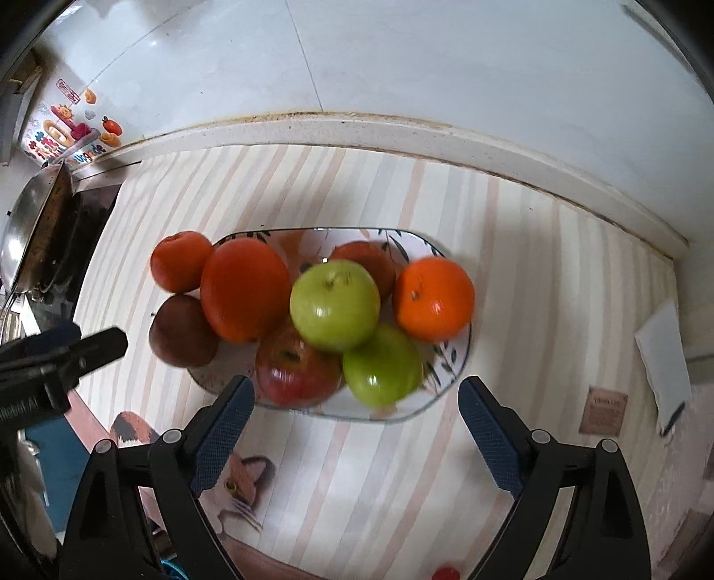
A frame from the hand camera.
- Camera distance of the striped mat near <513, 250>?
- 0.239 m
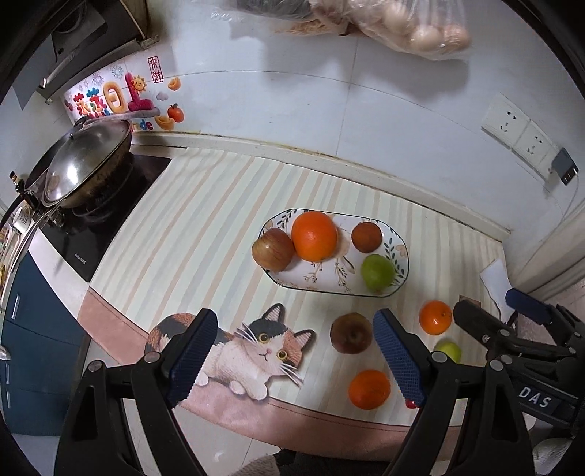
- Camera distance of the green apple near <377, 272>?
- 0.339 m
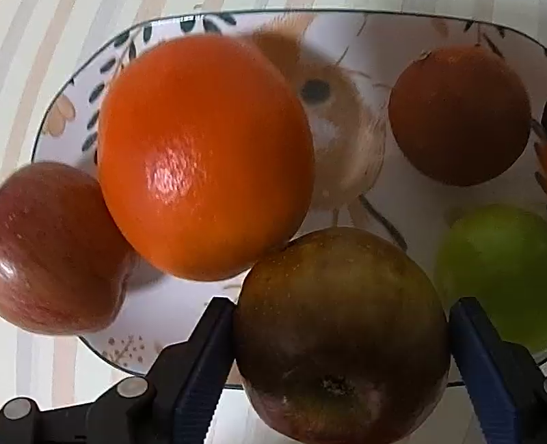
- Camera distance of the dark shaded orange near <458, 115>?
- 0.130 m
